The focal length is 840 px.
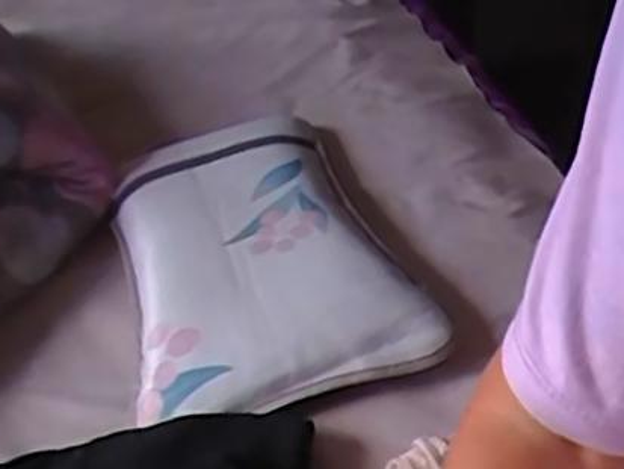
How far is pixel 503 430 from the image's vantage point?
309 millimetres

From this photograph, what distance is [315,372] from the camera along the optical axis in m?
0.65

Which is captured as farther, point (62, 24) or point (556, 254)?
point (62, 24)

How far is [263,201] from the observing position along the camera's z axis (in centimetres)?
82.4

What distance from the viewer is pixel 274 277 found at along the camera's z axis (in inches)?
28.45

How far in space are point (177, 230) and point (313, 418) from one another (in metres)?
0.27

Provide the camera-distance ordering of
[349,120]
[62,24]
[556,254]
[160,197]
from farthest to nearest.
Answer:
1. [62,24]
2. [349,120]
3. [160,197]
4. [556,254]

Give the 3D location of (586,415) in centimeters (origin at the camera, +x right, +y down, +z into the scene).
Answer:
(9.6, 6.3, 29.2)

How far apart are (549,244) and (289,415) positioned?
36.5 centimetres

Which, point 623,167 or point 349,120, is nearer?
point 623,167

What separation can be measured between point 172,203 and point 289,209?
0.14m

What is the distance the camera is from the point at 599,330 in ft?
0.92

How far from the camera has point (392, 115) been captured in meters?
1.04

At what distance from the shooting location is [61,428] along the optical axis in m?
0.68

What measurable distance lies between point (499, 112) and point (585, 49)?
1108mm

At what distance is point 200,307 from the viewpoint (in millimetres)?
712

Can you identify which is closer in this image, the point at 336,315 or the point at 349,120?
the point at 336,315

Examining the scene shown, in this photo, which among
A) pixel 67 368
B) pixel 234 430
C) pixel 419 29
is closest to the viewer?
pixel 234 430

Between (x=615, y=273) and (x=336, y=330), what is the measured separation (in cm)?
40.4

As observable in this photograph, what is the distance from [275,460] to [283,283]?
18.5 centimetres

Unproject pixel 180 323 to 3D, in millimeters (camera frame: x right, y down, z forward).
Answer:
(-110, 74, 703)

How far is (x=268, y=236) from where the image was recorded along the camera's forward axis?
774 mm

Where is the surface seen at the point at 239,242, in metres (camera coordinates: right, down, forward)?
(-0.066, 0.008, 0.771)
